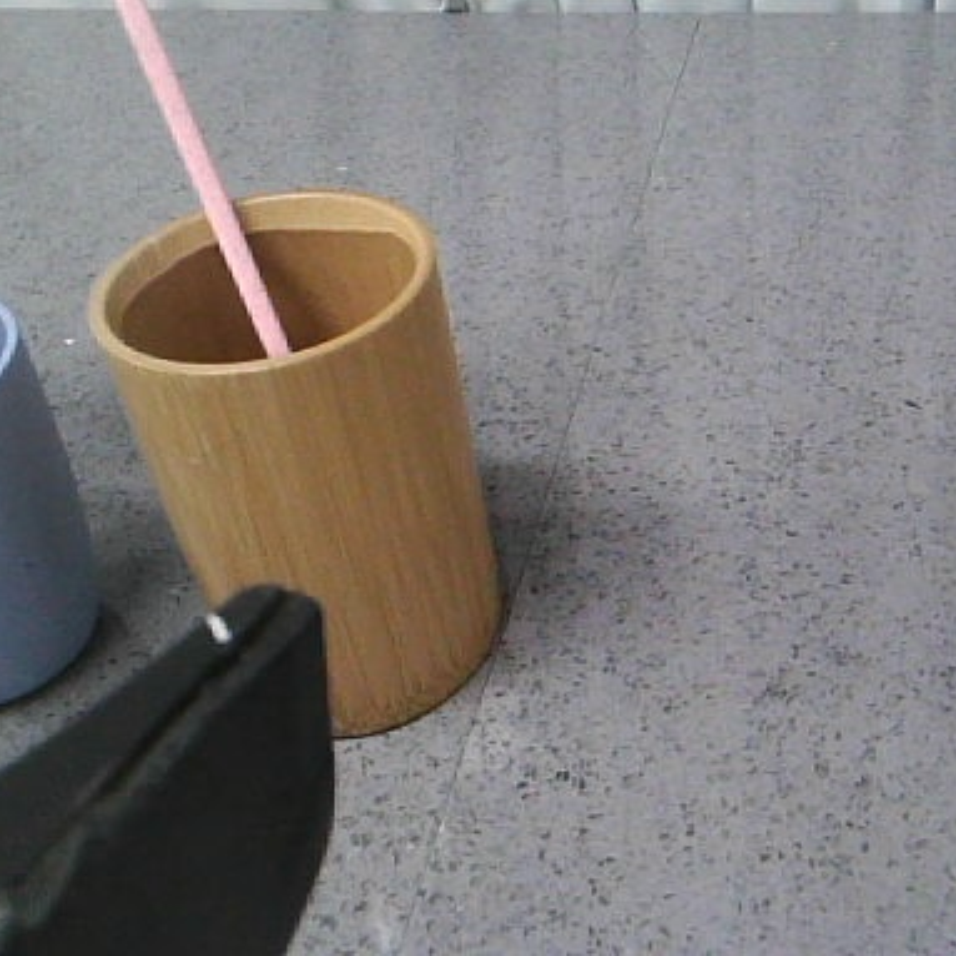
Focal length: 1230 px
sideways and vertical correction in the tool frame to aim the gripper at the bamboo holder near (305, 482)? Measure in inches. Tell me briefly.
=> Go 3.5 in to the left and 2.6 in down.
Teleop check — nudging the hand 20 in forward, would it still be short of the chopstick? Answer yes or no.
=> no
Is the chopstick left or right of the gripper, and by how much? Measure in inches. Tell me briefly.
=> 5.0 in to the left.
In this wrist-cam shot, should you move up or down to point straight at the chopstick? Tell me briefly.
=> Needs to go up.
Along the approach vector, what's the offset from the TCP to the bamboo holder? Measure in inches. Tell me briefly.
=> Around 6.4 in forward.
